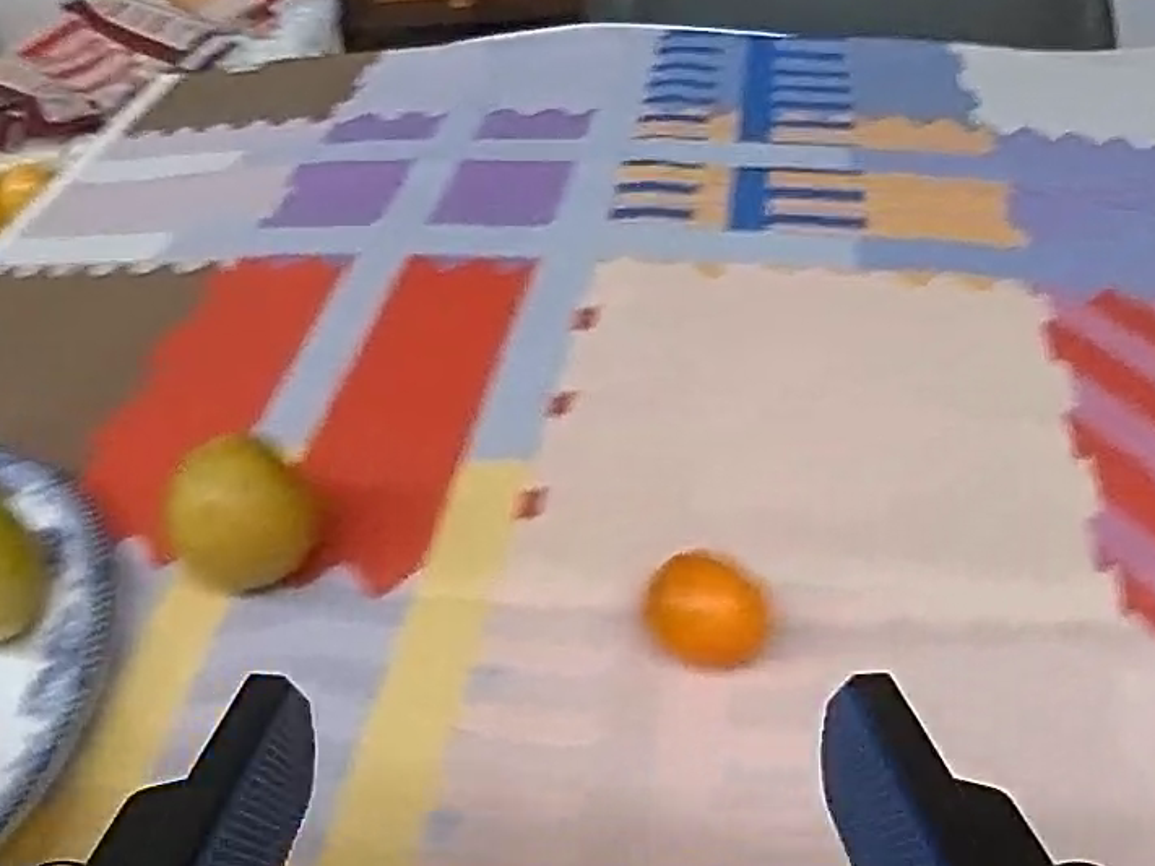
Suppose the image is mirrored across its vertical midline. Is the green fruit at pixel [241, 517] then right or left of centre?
right
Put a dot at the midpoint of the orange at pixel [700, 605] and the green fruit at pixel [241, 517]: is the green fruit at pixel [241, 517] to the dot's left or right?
left
